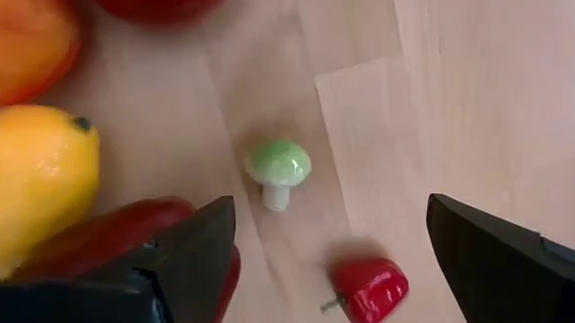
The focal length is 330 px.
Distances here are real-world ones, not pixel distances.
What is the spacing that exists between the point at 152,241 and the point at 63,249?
2.95 inches

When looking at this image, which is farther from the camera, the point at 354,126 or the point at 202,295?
the point at 354,126

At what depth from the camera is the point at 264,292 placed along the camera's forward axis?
0.603 feet

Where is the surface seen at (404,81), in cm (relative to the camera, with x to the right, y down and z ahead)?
(6.2, -4.2, 17.2)

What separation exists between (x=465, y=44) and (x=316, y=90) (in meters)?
0.084

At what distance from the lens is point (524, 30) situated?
6.79 inches

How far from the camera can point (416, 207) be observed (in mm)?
184

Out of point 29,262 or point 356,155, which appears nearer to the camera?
point 29,262

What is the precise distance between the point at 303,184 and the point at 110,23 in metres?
0.122

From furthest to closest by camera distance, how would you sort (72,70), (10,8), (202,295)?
(72,70) > (10,8) > (202,295)

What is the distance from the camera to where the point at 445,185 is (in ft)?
0.601

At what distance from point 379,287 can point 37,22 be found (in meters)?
0.179

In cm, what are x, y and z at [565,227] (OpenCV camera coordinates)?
(16.9, 4.0, 19.4)

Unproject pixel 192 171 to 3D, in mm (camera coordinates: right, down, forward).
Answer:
(-48, 5, 170)

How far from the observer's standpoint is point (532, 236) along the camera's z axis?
7.5 centimetres

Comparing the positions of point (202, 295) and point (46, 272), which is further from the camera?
point (46, 272)

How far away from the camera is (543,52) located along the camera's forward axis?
6.90 inches

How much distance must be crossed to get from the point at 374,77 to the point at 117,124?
13.2 cm

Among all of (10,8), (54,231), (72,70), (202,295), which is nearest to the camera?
(202,295)

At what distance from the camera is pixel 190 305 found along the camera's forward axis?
7.6 cm

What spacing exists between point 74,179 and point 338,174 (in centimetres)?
12.0

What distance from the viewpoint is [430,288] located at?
193 millimetres

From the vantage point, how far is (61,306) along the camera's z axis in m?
0.040
